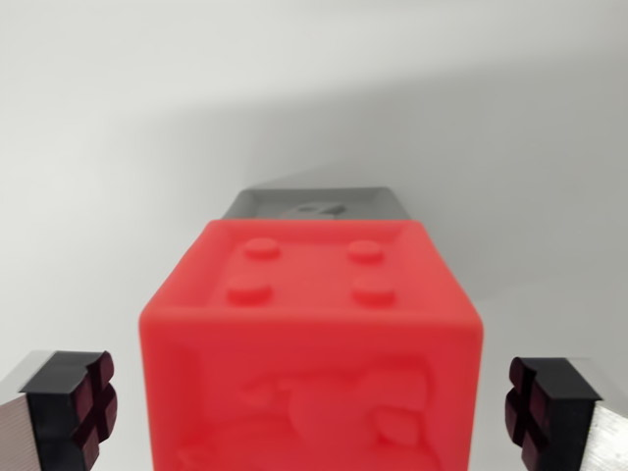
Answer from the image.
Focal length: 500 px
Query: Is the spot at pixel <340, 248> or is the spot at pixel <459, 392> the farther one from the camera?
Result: the spot at pixel <340, 248>
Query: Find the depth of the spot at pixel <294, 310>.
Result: 3.2 inches
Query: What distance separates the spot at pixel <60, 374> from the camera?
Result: 3.9 inches
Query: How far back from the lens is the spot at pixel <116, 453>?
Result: 8.4 inches
